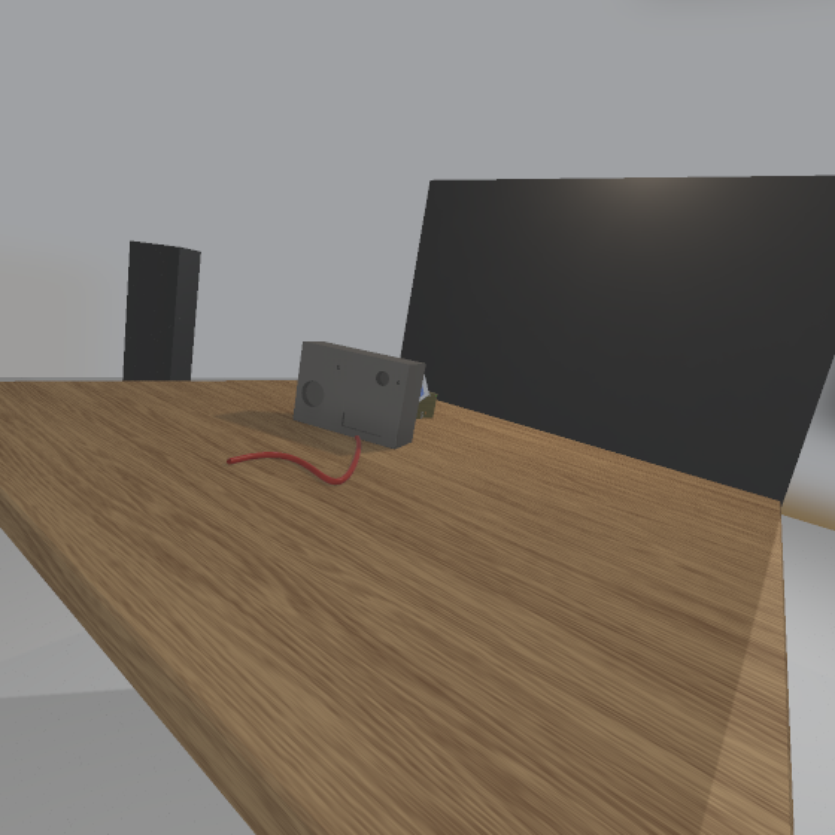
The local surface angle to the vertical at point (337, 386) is 0°.
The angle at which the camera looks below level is 12°.
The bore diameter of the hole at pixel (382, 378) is 0.02 metres.
